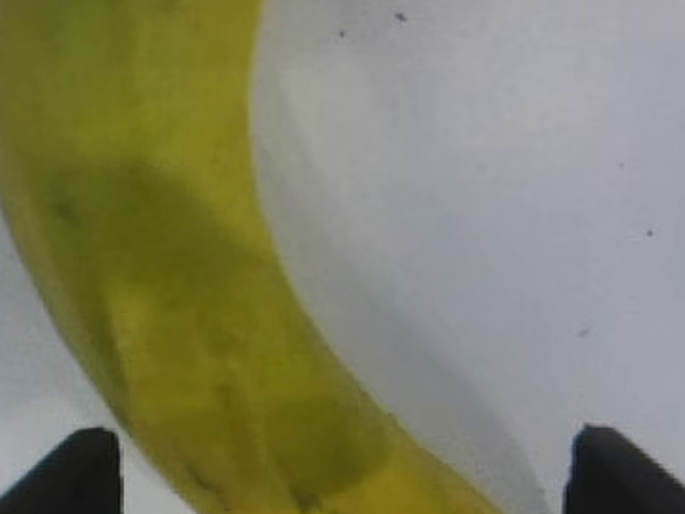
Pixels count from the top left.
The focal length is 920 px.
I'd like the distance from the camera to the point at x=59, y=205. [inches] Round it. The point at x=59, y=205 sits about 4 in away.
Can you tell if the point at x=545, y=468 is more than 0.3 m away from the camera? No.
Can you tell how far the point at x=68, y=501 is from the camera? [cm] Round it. 10 cm or so.
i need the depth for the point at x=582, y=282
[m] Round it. About 0.18 m from the camera.
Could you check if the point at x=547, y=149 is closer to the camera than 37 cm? Yes.
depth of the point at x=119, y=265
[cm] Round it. Approximately 11 cm.
